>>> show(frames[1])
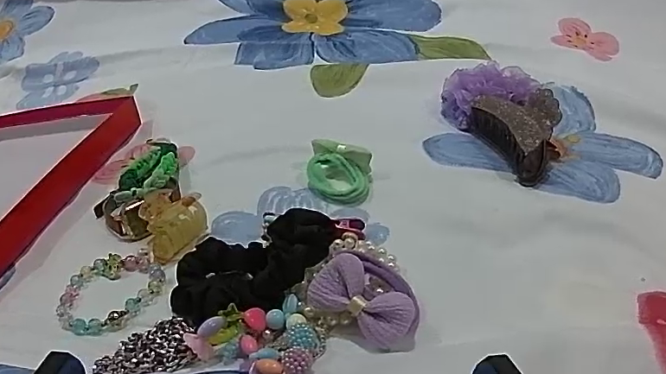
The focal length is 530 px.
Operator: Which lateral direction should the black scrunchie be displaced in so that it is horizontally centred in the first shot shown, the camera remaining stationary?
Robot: right
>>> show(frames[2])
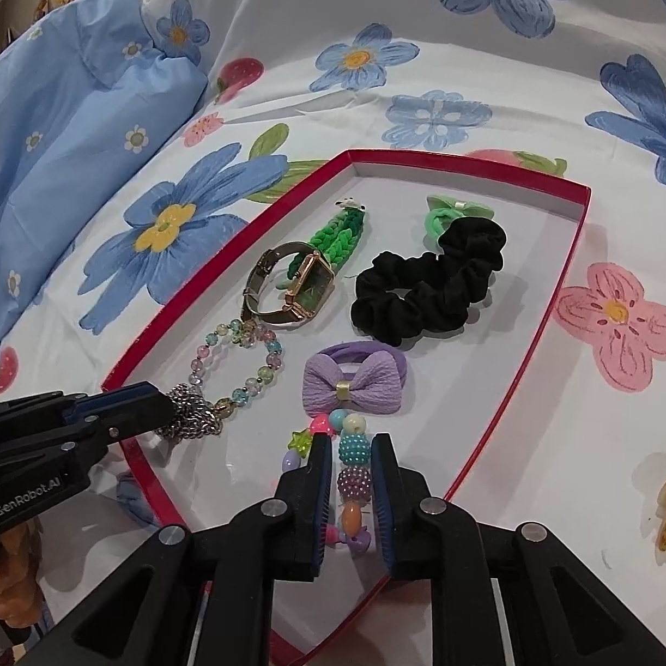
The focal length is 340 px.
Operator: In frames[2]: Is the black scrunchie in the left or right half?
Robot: right
